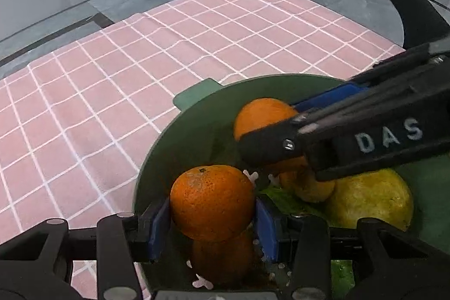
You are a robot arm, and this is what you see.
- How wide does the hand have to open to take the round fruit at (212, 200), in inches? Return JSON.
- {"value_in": 1.4}
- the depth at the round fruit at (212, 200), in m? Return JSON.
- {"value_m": 0.131}
